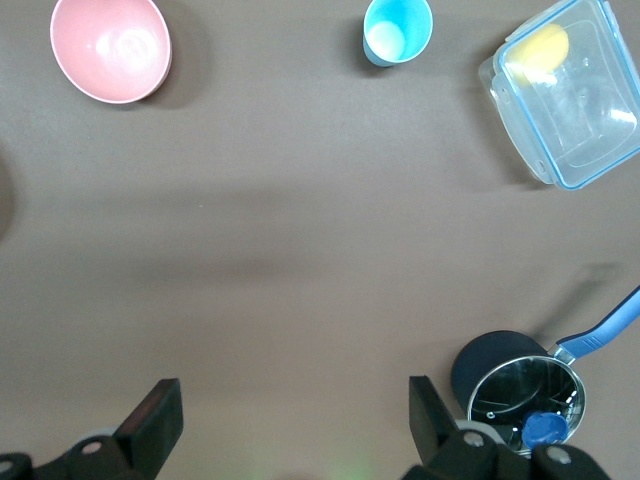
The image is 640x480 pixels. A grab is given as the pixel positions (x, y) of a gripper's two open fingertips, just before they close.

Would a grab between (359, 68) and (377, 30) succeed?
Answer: Yes

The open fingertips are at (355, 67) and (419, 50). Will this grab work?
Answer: No

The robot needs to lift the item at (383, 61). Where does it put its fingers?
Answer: [[371, 68], [383, 50]]

